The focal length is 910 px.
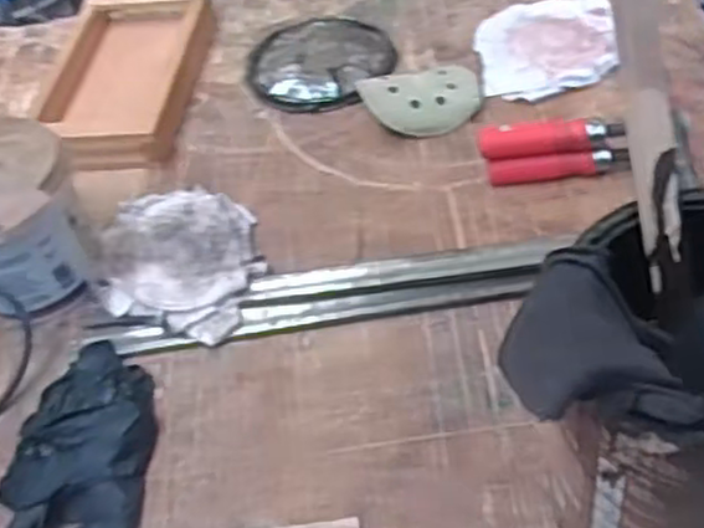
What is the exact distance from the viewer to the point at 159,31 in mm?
1005

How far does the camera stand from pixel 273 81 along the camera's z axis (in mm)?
929

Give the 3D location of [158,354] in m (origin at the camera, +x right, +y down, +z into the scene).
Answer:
(-0.150, 0.070, 0.719)

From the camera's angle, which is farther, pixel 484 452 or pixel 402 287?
pixel 402 287

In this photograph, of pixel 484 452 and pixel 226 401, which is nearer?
pixel 484 452

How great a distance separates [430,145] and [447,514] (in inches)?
14.70

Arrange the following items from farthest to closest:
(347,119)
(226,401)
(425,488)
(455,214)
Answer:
(347,119) > (455,214) > (226,401) > (425,488)

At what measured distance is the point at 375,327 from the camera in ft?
2.336

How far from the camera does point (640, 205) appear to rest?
48.8cm

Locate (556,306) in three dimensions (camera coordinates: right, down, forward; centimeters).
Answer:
(10.4, 2.2, 45.9)

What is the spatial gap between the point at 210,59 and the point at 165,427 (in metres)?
0.469

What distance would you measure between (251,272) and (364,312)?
10.1 centimetres

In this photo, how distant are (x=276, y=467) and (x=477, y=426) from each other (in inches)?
5.67

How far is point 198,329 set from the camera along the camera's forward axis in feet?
2.364

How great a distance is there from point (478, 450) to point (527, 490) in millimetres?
45

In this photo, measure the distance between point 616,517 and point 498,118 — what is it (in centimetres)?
46.0

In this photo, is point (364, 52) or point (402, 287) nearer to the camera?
point (402, 287)

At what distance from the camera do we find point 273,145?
34.55 inches

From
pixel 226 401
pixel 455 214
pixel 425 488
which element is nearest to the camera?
pixel 425 488

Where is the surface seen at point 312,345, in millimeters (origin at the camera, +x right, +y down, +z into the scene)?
(-30, 64, 711)

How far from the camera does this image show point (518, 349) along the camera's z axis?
0.458 m

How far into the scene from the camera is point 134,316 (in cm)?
73.2

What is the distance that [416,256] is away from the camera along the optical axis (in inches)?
28.86
